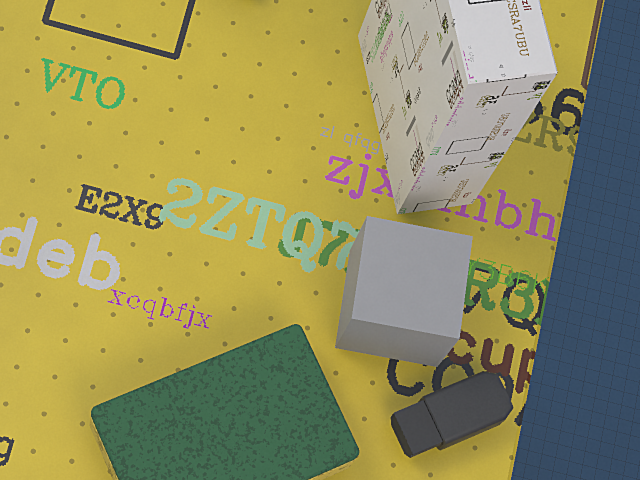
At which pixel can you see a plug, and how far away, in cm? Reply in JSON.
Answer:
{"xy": [452, 414], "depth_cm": 84.6}

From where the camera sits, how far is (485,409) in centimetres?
84.9

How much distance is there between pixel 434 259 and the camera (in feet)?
2.738

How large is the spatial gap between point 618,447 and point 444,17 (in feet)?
3.361

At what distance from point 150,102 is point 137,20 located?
4.3cm

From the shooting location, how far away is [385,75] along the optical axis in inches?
34.45

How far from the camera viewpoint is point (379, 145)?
0.902 m

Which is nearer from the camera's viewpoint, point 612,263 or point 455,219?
point 455,219

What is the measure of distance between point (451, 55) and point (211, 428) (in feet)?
0.645

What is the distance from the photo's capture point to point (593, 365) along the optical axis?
5.724 ft

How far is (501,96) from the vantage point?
765mm

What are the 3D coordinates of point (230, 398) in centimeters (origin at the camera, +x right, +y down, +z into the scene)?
(-4.0, 7.0, 82.3)

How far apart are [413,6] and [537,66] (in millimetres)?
82

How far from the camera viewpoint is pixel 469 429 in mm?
845

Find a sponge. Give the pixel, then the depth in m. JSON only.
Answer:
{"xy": [230, 419], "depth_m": 0.820}

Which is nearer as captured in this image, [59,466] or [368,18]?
[59,466]

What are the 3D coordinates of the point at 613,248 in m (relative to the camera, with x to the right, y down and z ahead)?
(0.282, 0.008, 1.786)

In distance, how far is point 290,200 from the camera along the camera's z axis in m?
0.886
